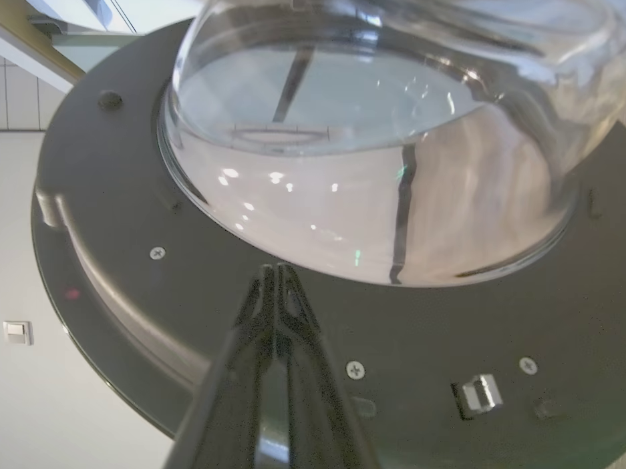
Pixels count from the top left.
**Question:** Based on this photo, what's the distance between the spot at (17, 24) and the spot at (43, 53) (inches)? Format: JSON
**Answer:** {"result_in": 2.6}

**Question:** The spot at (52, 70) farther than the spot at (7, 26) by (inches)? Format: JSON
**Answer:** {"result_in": 4.7}

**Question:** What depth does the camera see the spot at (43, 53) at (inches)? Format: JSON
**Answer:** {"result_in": 17.9}

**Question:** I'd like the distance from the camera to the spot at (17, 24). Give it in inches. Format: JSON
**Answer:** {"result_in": 15.4}

